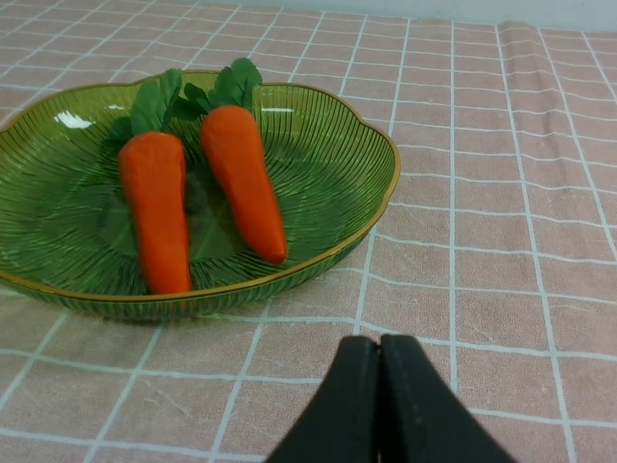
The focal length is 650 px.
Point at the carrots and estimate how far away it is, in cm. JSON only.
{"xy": [156, 208], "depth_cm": 35.9}
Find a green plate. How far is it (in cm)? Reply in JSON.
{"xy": [25, 197], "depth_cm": 39.1}
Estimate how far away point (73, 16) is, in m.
0.68
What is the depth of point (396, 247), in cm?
39.2
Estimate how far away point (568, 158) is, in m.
0.49
